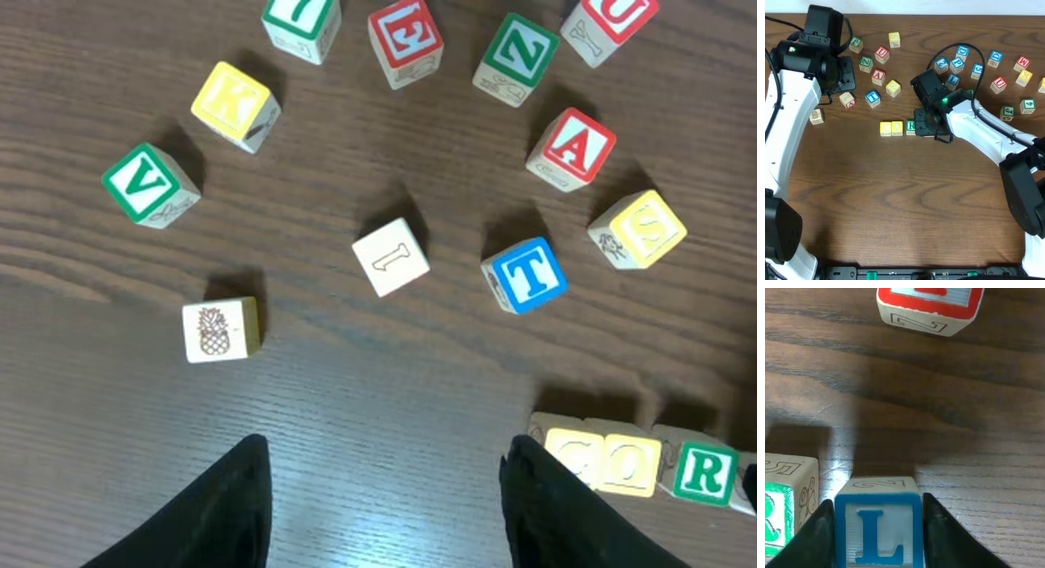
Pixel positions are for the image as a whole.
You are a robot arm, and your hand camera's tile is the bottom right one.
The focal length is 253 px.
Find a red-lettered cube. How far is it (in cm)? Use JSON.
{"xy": [931, 306], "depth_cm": 7.3}
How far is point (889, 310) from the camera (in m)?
0.08
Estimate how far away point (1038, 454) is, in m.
0.11
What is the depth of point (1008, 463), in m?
0.11
